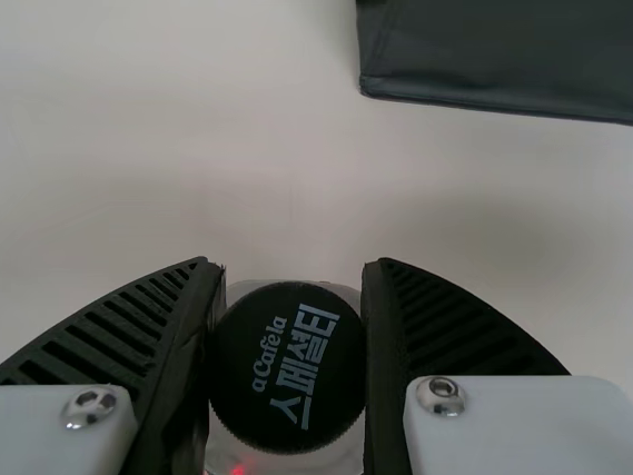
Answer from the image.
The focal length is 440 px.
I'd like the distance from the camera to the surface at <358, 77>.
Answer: Around 0.378m
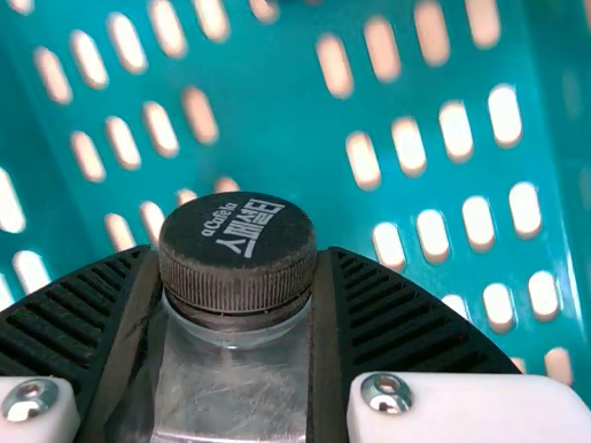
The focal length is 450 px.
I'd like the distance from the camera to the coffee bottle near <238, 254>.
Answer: Around 0.104m
